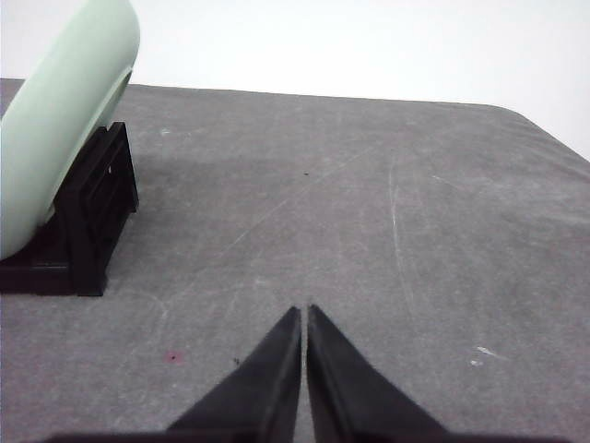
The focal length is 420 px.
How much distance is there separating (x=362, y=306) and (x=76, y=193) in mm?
197

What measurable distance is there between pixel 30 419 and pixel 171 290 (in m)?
0.11

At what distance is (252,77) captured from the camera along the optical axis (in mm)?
679

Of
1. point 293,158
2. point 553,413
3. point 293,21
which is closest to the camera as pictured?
point 553,413

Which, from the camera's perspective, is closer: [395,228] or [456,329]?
[456,329]

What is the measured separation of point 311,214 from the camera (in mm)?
392

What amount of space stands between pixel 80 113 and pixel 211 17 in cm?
48.4

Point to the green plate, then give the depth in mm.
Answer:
[55,121], 202 mm

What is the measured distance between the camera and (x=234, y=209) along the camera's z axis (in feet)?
1.27

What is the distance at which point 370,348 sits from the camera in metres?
0.27

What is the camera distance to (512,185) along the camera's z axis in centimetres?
47.7

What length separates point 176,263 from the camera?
31.8cm

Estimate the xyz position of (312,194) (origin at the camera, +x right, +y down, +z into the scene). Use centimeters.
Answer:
(0.9, -2.7, 42.5)

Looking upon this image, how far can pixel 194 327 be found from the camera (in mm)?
268

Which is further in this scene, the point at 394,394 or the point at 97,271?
the point at 97,271

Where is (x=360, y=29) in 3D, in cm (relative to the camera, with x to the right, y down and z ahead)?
(9.0, -29.6, 65.2)

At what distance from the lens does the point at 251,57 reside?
0.66 metres
